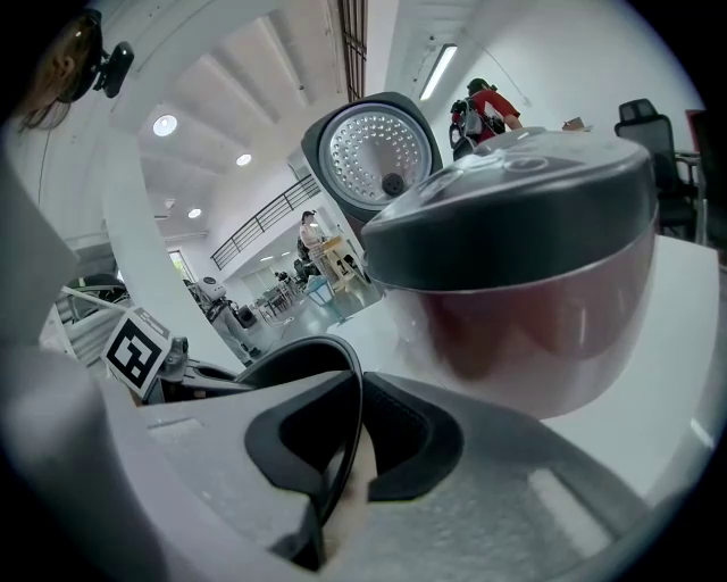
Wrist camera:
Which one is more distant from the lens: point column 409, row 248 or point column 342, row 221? Point column 342, row 221.
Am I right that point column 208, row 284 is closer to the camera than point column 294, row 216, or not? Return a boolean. True
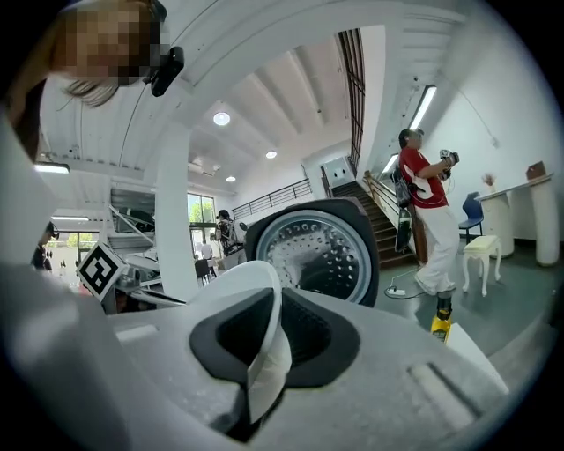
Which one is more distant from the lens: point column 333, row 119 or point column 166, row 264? Point column 333, row 119.
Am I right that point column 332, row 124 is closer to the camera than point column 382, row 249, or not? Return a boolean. False
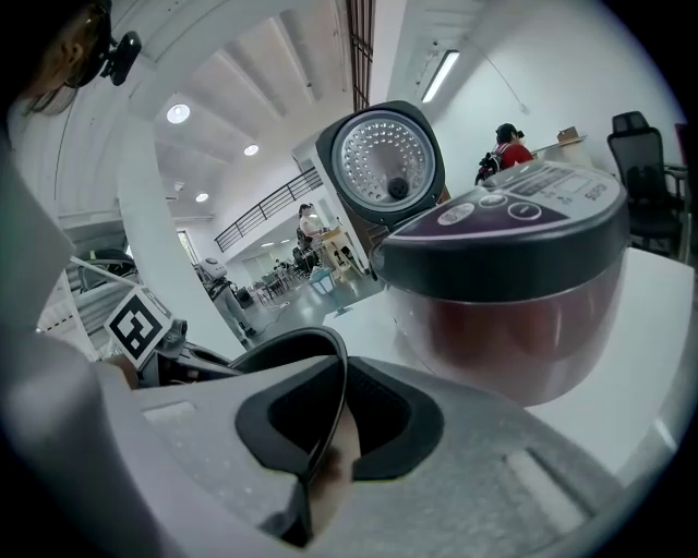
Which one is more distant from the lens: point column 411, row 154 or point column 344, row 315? Point column 344, row 315.
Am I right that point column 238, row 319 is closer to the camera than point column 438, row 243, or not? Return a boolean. False
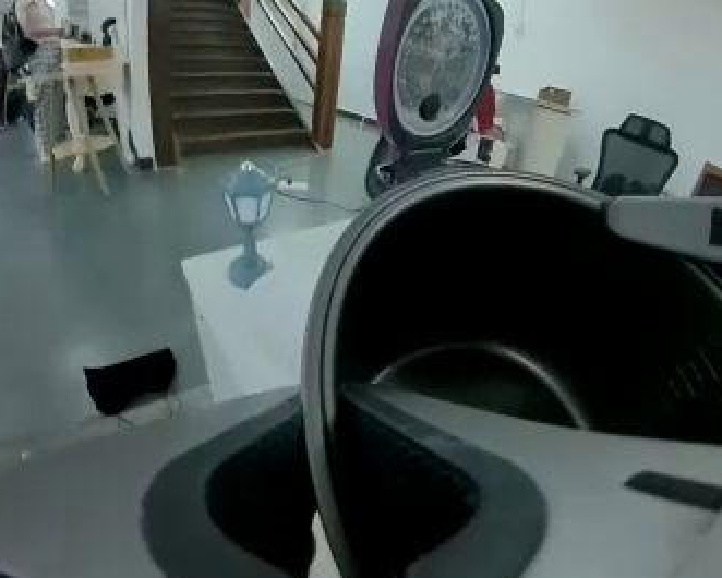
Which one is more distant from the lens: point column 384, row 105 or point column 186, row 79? Point column 186, row 79.
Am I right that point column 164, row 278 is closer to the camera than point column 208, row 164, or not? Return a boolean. True
